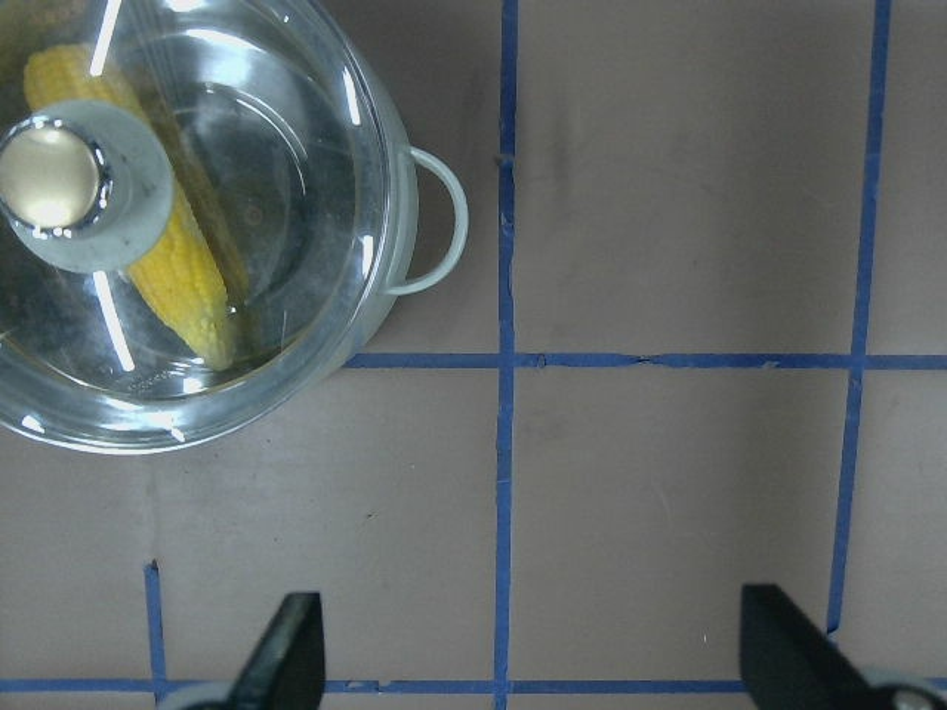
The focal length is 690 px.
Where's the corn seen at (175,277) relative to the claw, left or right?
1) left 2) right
1

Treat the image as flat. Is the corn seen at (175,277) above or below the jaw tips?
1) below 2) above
2

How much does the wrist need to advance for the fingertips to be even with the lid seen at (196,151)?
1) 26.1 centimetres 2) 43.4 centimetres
1

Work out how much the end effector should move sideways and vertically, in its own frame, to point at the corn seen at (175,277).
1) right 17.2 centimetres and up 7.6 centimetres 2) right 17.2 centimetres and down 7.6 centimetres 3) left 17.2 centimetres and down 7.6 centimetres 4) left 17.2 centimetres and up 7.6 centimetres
4

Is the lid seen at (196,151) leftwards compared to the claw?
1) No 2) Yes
2

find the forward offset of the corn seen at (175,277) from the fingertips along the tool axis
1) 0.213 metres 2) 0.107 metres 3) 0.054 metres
1

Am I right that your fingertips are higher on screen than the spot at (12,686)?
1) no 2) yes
2

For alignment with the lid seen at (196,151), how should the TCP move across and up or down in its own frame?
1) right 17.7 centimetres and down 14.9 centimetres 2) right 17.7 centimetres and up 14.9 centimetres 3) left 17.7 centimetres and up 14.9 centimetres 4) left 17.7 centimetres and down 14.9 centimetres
3

